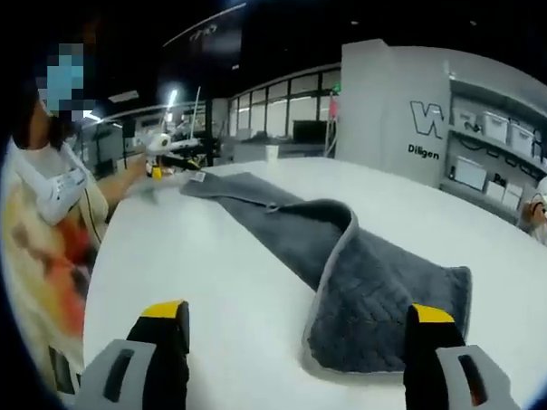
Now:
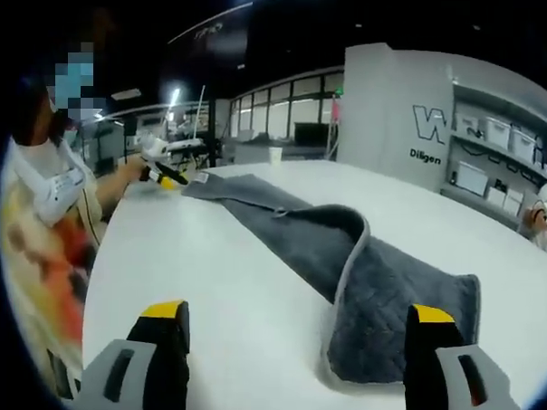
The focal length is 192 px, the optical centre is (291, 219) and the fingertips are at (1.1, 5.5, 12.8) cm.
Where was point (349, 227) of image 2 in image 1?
[339, 221]
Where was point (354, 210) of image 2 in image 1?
[343, 203]
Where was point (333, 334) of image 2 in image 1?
[315, 321]
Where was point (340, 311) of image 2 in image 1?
[324, 300]
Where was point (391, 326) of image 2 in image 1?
[375, 316]
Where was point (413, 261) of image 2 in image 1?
[404, 253]
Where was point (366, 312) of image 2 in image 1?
[349, 302]
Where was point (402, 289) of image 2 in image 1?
[388, 280]
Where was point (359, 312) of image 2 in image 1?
[343, 302]
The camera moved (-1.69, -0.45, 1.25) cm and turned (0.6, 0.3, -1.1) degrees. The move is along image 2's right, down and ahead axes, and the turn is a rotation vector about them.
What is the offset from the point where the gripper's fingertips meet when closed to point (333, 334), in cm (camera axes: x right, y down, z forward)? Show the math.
In image 1: (315, 321)
Lens distortion: too large to triangulate
Depth by eye ≈ 14.5 cm
Right of the camera ≈ 3.7 cm
Down from the camera ≈ 10.2 cm
From the fingertips = (right, down, depth) - fingertips = (3.7, 10.2, 14.5) - (1.1, 5.5, 12.8) = (2.6, 4.7, 1.7) cm
Between the fingers? no
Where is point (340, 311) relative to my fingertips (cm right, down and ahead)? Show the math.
In image 1: (324, 300)
Lens distortion: too large to triangulate
Depth by eye ≈ 17.1 cm
Right of the camera ≈ 4.9 cm
Down from the camera ≈ 9.2 cm
From the fingertips = (right, down, depth) - fingertips = (4.9, 9.2, 17.1) - (1.1, 5.5, 12.8) = (3.8, 3.7, 4.3) cm
Between the fingers? no
